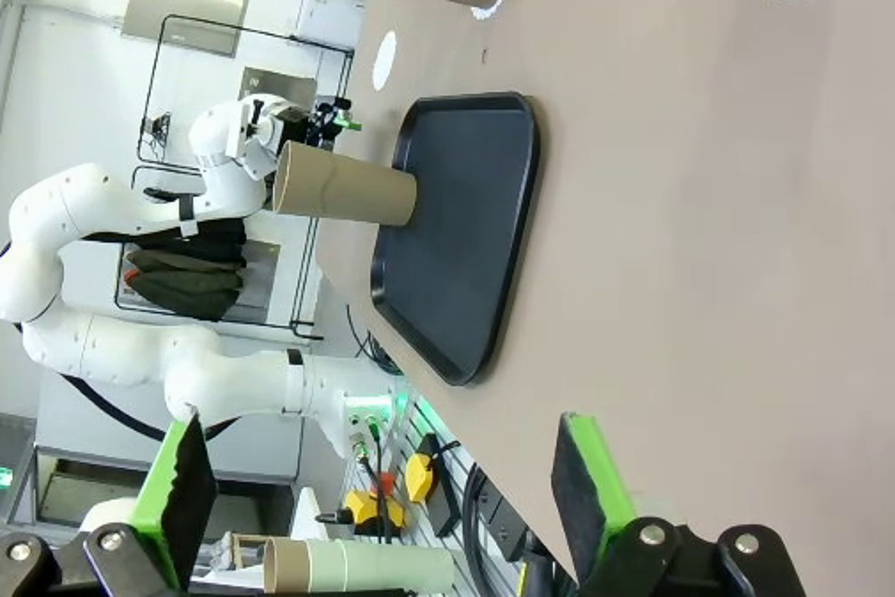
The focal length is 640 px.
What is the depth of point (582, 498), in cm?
11.4
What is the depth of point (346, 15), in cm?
417.4
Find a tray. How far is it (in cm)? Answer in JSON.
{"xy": [443, 268], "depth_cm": 64.7}
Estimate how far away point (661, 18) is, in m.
0.371
